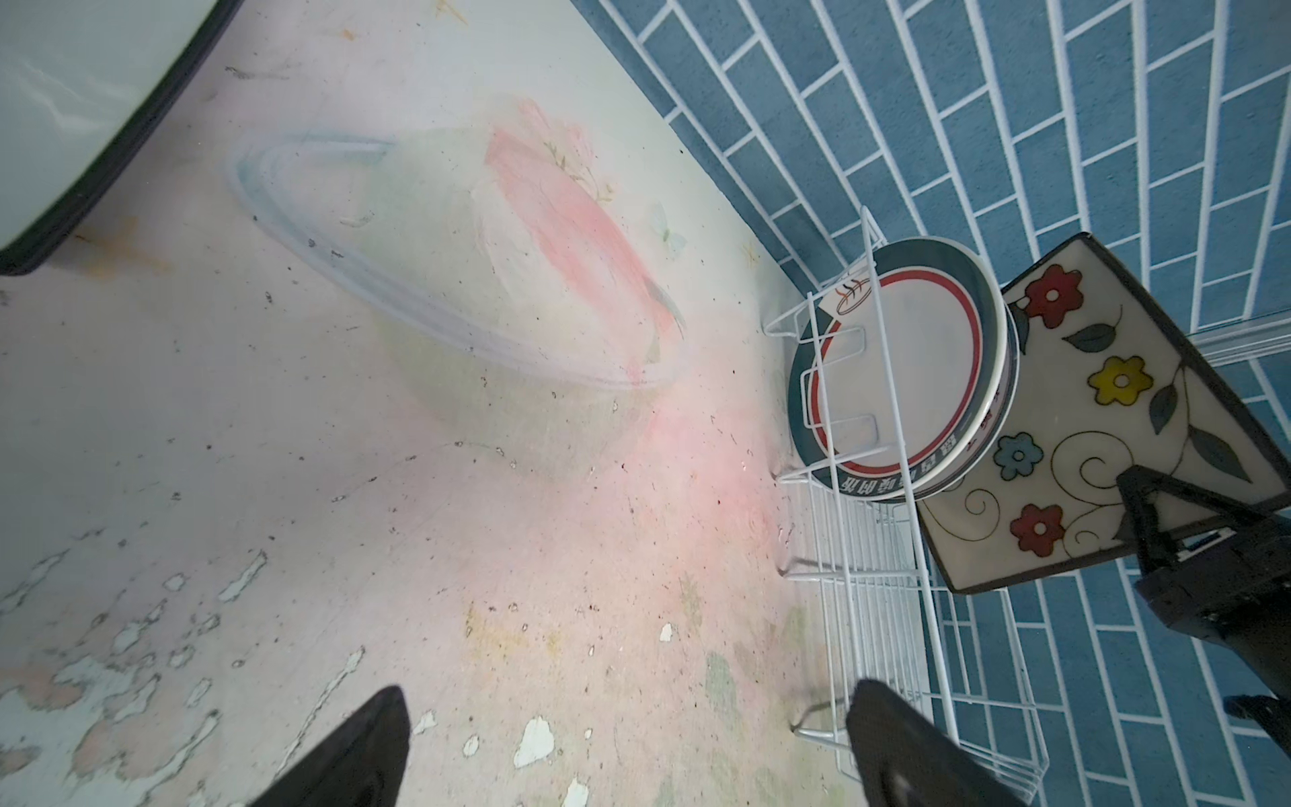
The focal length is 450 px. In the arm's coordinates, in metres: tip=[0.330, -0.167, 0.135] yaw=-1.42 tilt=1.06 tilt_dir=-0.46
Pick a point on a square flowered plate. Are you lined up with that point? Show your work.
Square flowered plate: at (1090, 419)
Going straight down, the gripper lands at: (403, 647)
Error right in the picture ≈ 0.357 m
Error up in the picture ≈ 0.124 m
Picture right, in the arm's axes = (cos(yaw), sin(yaw)) = (cos(-1.42), sin(-1.42)) = (0.150, -0.989)
Picture up, in the arm's axes = (-sin(yaw), cos(yaw)) = (0.989, 0.150)
Move = error right × picture right + error up × picture up = 0.357 × (0.150, -0.989) + 0.124 × (0.989, 0.150) = (0.176, -0.334) m
Goal = tip + move = (0.330, -0.167) + (0.176, -0.334) = (0.506, -0.501) m
Distance to move = √(0.176² + (-0.334)²) = 0.378 m
Lined up (within 0.02 m)? 0.378 ≥ 0.02, so no
